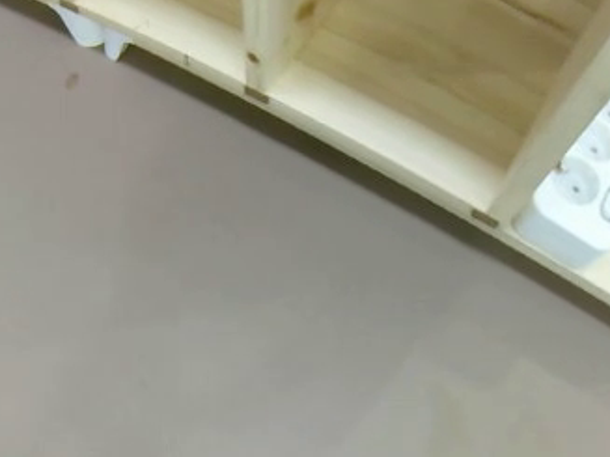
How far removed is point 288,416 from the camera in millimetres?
470

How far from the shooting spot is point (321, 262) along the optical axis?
51.7cm

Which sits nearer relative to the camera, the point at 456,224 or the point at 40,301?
the point at 40,301

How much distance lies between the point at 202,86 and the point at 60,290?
20.8cm

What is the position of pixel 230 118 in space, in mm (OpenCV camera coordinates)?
(-63, -93, 563)

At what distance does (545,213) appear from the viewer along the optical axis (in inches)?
17.28

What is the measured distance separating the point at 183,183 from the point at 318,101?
129mm

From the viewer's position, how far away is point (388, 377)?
483 mm

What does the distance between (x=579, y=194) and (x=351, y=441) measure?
23.9cm

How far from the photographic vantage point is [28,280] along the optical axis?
50.2cm

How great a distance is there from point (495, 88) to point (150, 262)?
0.296m

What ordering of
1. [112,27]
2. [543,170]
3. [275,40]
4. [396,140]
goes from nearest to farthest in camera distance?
[543,170] → [275,40] → [396,140] → [112,27]

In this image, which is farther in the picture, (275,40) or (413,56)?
(413,56)

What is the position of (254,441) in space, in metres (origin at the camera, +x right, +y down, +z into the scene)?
(-0.038, 0.149, 0.462)

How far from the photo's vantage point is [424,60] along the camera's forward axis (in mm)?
510

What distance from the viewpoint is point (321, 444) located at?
0.463 metres

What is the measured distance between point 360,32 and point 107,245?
256 mm

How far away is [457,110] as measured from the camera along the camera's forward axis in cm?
49.3

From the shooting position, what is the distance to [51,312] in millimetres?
492

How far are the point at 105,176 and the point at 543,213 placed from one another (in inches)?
13.43

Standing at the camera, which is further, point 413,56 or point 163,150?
point 163,150

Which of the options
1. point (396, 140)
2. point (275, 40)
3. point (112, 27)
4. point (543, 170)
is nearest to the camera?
point (543, 170)

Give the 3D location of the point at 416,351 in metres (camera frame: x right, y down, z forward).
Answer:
(0.083, 0.091, 0.493)
